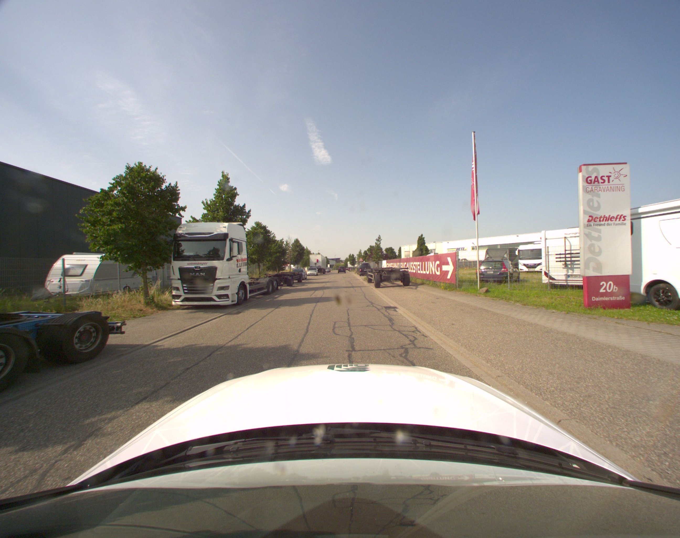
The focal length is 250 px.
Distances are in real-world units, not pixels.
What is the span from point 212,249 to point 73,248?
18.9 m

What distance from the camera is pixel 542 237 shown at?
38.5ft

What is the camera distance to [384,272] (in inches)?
684

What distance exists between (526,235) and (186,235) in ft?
240

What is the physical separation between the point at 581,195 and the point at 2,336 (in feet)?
39.9

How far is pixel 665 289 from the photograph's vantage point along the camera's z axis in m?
6.59

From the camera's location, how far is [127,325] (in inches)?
217

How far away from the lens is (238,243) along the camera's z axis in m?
11.5

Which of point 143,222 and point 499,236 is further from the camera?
point 499,236

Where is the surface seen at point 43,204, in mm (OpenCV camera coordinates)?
(-21809, -4495, 18434)

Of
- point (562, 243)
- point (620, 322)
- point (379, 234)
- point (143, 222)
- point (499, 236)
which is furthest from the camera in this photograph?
point (499, 236)

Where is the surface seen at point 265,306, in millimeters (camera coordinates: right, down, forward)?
(-3498, 1690, 11267)

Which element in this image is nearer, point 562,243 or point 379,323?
point 379,323

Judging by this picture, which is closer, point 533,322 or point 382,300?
point 533,322

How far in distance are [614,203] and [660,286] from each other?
2432 millimetres

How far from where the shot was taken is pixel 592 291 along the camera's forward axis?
7.05 metres

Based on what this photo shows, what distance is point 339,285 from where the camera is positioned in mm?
21226

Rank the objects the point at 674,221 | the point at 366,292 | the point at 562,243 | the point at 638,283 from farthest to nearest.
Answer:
the point at 366,292
the point at 562,243
the point at 638,283
the point at 674,221

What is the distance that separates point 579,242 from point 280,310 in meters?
9.73

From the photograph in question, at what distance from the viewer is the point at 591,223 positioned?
7001mm

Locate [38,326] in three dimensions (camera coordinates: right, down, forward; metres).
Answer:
(-5.20, 0.99, 4.33)

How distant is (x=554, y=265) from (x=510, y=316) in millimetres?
7069

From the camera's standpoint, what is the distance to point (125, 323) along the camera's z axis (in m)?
5.54
